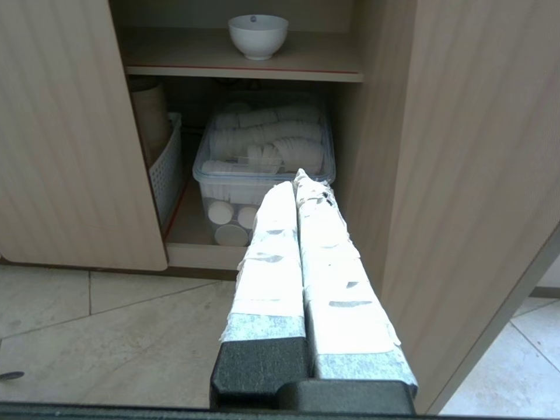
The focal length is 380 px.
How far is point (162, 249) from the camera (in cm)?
87.2
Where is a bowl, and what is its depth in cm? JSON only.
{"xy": [254, 34], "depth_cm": 69.1}
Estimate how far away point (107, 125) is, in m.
0.670
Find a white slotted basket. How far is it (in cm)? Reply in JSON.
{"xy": [165, 171], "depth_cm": 94.3}
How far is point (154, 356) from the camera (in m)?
0.807
